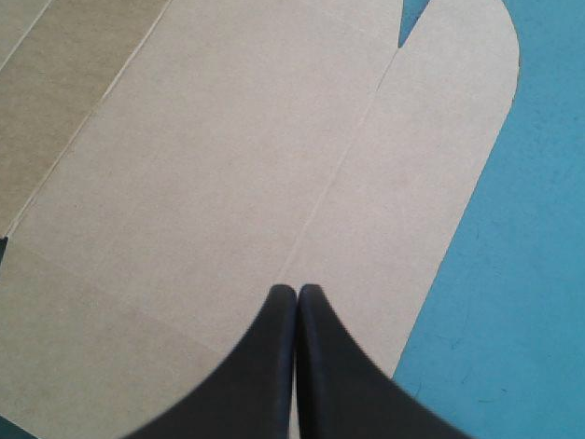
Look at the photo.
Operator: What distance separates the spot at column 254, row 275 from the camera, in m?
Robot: The depth is 0.33 metres.
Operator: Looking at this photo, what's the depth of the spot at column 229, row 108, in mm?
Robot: Depth: 360 millimetres.
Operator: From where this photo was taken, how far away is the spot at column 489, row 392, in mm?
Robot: Somewhere near 322 millimetres.
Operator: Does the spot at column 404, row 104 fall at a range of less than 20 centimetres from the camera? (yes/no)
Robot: no
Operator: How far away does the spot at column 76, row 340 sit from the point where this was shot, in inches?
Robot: Close to 13 inches.
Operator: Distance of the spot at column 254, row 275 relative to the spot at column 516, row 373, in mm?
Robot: Close to 192 millimetres.
